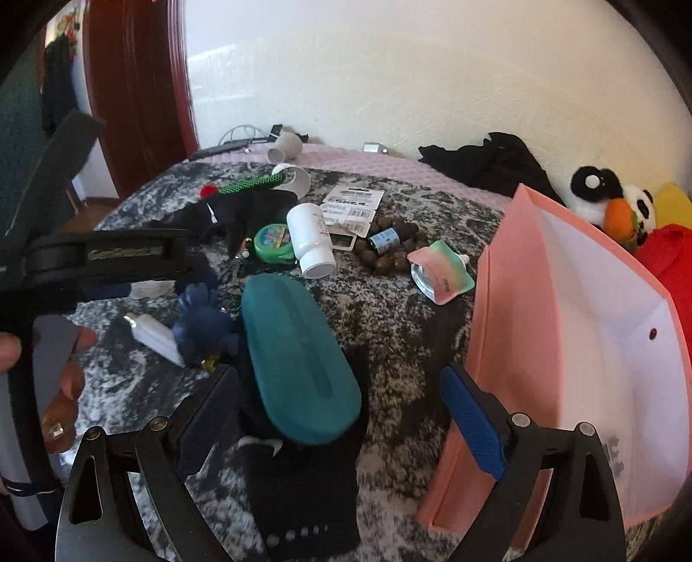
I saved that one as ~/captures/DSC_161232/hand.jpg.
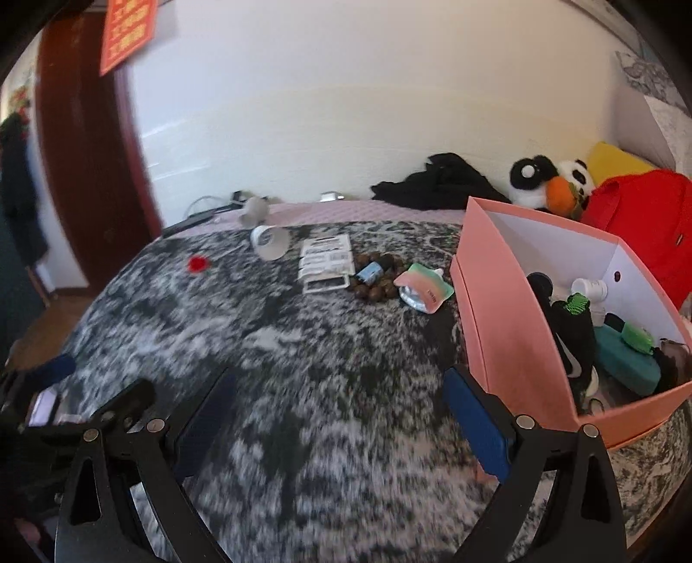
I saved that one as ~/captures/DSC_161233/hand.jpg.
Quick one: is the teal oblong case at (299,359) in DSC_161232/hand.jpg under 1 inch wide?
No.
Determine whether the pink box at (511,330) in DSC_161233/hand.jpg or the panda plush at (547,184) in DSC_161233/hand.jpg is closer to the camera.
The pink box.
